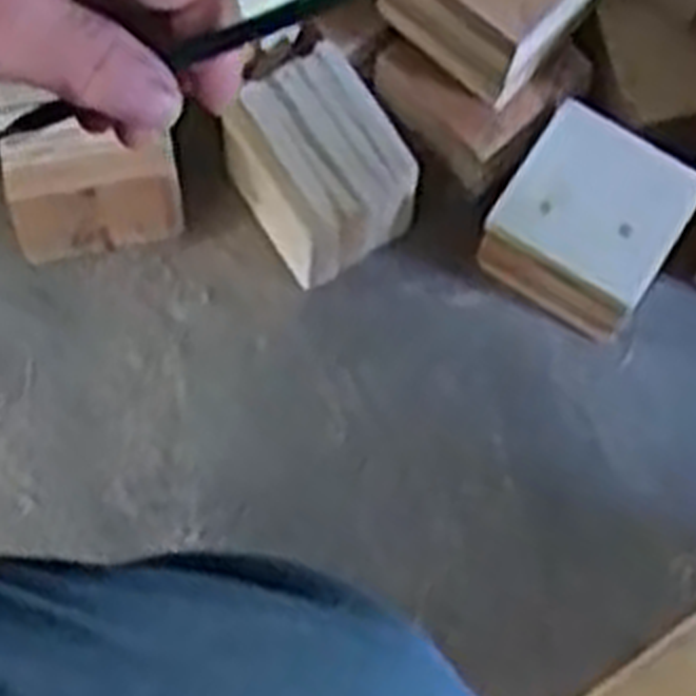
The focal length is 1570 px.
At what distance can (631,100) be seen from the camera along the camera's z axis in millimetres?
893

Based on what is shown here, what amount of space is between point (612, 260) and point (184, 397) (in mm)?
250

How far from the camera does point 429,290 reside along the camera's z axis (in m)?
0.92

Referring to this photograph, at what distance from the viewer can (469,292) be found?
0.92m

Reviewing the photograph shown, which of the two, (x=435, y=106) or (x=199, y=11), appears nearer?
(x=199, y=11)

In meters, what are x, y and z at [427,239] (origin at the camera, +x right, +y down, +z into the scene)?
(0.047, -0.064, 0.929)

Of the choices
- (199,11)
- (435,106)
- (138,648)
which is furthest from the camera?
(435,106)

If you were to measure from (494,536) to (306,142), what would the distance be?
235 mm

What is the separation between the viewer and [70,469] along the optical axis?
855 mm

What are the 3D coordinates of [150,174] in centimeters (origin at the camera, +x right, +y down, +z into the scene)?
(-10.5, -9.2, 83.0)

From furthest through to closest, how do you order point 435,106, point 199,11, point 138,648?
1. point 435,106
2. point 199,11
3. point 138,648

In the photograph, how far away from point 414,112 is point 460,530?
0.771 feet

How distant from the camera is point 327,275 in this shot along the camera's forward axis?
34.74 inches

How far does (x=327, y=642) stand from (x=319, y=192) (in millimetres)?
462

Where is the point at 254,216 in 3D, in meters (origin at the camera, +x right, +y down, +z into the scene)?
(-0.056, -0.078, 0.930)

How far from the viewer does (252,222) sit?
3.033ft

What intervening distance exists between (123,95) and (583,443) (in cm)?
49.0

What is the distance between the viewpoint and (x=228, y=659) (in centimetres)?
38.7

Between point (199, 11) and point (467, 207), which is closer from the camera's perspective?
point (199, 11)

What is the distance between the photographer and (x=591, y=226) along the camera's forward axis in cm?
85.9

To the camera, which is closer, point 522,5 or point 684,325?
point 522,5

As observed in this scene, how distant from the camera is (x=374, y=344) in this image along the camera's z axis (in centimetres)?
90.1
